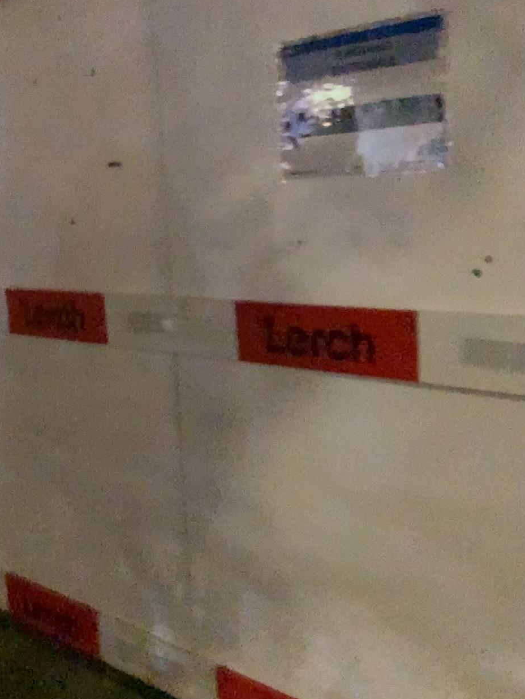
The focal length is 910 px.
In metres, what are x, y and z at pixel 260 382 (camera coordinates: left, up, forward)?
(0.00, -0.08, 2.18)

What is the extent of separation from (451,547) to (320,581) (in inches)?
15.1

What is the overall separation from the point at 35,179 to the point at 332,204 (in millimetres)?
1099

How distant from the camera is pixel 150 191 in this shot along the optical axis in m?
2.35

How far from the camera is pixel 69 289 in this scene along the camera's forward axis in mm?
2642

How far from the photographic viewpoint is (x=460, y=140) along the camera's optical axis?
173cm

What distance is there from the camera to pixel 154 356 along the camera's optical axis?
2437mm

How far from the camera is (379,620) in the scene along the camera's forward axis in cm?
207

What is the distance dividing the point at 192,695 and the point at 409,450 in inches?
42.0

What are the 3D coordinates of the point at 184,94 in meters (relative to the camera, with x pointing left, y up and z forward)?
(0.19, 0.63, 2.21)

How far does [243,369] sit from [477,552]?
26.8 inches

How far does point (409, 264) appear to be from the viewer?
6.09 ft

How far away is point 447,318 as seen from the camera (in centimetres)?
181

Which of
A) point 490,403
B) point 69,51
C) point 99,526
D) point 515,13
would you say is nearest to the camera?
point 515,13

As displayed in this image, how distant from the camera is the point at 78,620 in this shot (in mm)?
2840

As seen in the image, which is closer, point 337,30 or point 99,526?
point 337,30

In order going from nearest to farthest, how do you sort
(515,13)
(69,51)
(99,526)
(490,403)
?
(515,13) < (490,403) < (69,51) < (99,526)

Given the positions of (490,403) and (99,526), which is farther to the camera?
(99,526)

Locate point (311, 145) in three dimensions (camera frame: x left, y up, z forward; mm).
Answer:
(-107, 444, 1970)

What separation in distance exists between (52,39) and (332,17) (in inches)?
38.9

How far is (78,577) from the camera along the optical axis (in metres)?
2.86

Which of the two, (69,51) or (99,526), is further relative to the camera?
(99,526)

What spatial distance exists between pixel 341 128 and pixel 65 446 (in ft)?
4.60
